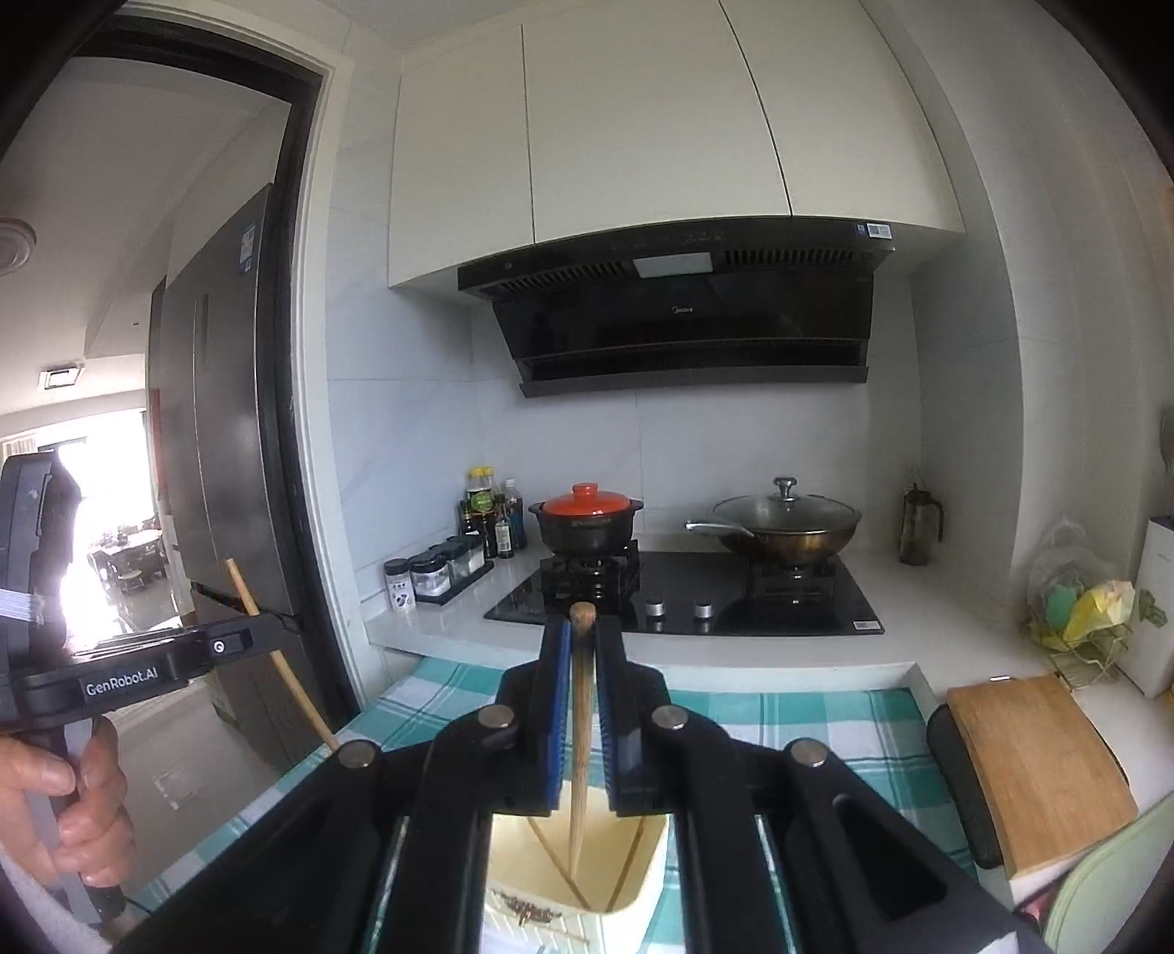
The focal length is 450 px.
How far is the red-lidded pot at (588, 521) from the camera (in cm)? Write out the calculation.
Physical size ≈ 16.5 cm
Opposite edges: (568, 555), (594, 484)
Size in the image = √((594 − 568)² + (555 − 484)²) = 76 px
Depth = focal length × physical size ÷ size in the image = 450 × 16.5 ÷ 76 = 97.7 cm
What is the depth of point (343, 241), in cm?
74.3
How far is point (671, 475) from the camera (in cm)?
118.3
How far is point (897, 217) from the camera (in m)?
0.544
